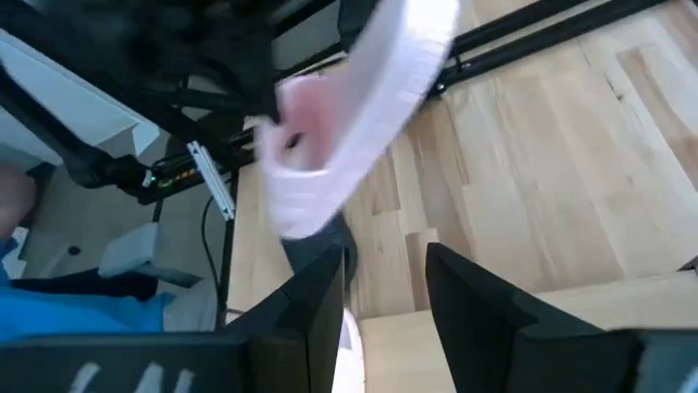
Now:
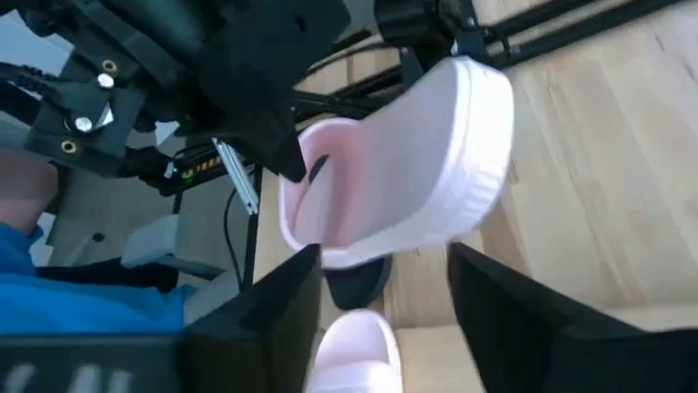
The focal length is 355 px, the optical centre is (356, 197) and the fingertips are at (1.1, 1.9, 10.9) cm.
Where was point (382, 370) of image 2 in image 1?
[346, 356]
